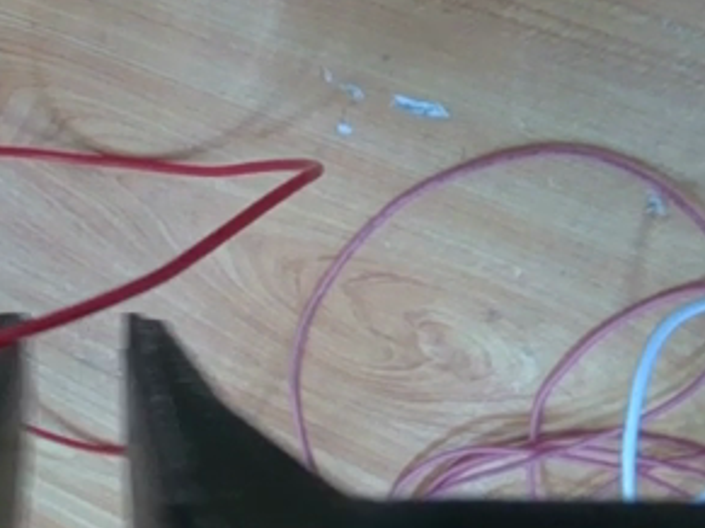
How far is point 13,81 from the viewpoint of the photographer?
193 mm

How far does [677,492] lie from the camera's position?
21.0cm

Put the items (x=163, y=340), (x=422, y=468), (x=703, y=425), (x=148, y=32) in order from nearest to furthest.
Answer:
1. (x=163, y=340)
2. (x=148, y=32)
3. (x=703, y=425)
4. (x=422, y=468)

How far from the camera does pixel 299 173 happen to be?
0.622 ft

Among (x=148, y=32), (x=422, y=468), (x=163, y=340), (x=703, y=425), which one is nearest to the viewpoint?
(x=163, y=340)

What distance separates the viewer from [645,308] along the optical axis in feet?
0.62

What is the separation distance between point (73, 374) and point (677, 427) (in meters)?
0.12

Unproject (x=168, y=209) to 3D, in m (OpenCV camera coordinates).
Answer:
(-0.036, -0.011, 0.202)

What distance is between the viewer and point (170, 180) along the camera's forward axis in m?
0.20

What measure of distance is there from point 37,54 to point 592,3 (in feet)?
0.31

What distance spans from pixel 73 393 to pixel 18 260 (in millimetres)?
40

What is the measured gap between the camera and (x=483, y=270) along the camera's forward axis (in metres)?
0.19

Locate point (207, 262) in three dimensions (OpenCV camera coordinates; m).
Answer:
(-0.029, 0.000, 0.208)

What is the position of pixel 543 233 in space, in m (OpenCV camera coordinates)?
(0.030, -0.005, 0.185)

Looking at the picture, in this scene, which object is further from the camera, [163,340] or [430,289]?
[430,289]

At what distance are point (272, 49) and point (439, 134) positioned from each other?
0.03m

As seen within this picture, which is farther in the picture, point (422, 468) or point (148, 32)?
point (422, 468)

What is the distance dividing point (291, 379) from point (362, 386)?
0.01m

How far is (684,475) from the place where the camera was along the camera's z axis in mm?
209

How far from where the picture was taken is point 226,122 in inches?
7.37

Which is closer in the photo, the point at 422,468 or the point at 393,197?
the point at 393,197

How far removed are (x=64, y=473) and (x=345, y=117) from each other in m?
0.14

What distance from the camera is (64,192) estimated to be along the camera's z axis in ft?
0.68
